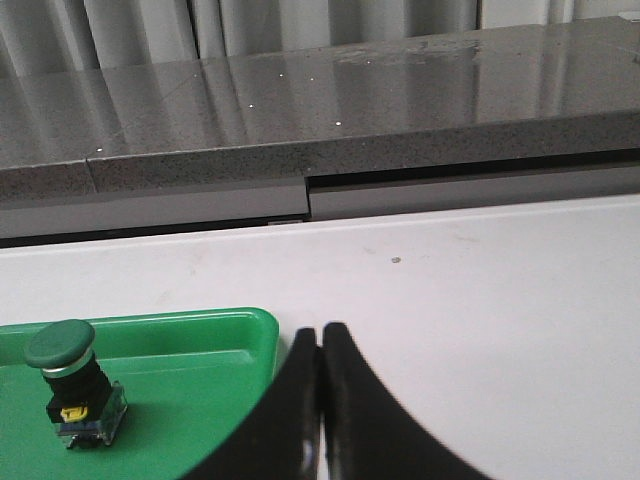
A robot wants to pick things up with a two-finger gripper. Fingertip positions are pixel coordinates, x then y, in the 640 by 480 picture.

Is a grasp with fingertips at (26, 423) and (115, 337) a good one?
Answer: Yes

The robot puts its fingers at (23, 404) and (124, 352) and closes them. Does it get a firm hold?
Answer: Yes

